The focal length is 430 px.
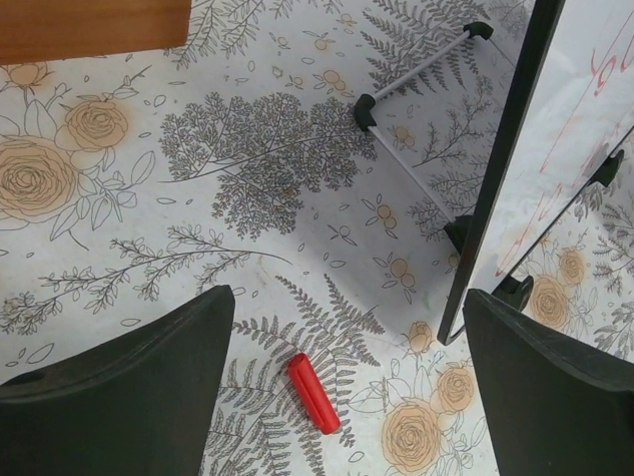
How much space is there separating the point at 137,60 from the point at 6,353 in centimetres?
15.7

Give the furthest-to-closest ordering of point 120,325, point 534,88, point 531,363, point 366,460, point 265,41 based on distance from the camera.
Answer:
point 265,41 > point 366,460 > point 120,325 > point 534,88 > point 531,363

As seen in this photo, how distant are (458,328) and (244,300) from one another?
11.6 cm

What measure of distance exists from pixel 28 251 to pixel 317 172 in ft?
0.488

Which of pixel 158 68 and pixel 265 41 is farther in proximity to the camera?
pixel 265 41

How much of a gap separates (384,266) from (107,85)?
7.08 inches

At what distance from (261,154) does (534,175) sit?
149 millimetres

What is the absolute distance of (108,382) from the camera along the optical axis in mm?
76

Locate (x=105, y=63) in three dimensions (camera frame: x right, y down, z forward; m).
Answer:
(-0.110, -0.091, 0.236)

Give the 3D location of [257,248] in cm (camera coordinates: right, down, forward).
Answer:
(-3.1, 0.6, 23.8)

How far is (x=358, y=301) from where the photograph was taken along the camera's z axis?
250mm

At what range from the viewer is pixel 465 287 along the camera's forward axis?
18.1 cm

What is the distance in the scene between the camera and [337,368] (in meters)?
0.236

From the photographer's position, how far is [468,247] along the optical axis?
163 millimetres

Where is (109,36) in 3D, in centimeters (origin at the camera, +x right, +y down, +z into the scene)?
(-10.3, -10.1, 22.6)

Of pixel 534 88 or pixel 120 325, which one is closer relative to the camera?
pixel 534 88

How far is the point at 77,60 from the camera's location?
0.760ft

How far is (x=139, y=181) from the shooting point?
0.227m

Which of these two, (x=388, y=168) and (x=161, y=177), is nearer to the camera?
(x=161, y=177)

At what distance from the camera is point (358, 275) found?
0.254 metres

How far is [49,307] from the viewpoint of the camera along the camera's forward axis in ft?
0.656

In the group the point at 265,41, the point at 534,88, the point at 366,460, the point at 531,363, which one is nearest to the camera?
the point at 531,363

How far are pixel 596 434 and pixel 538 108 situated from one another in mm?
92
